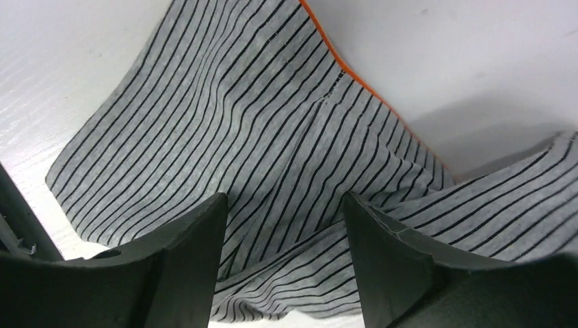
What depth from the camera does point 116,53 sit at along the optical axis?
16.7 centimetres

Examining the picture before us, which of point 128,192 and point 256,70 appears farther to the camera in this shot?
point 128,192

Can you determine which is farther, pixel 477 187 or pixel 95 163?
pixel 95 163

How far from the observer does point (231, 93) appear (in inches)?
6.13

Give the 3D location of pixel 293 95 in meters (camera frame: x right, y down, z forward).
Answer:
(0.002, -0.036, 0.155)

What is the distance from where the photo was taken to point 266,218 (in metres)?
0.159

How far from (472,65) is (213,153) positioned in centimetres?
14.4

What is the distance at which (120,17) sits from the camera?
0.163 metres

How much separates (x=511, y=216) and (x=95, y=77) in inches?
9.39

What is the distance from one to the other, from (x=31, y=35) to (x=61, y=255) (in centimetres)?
14.1

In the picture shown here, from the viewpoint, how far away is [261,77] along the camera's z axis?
15.4 centimetres

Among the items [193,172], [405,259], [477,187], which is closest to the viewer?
[405,259]

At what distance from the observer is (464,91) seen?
154mm

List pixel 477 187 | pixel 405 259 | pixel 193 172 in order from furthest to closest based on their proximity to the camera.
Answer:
pixel 193 172, pixel 477 187, pixel 405 259

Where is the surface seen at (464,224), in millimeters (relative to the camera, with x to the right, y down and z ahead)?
(88, 30, 148)

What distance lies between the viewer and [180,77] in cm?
16.2

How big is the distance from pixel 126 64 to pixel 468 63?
0.608ft

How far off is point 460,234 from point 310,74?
11.2cm

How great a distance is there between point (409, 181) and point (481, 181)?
0.035 meters

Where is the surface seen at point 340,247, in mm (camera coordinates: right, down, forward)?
(28, 45, 158)

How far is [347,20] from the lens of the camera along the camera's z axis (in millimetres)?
152

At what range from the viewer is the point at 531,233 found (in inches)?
5.78
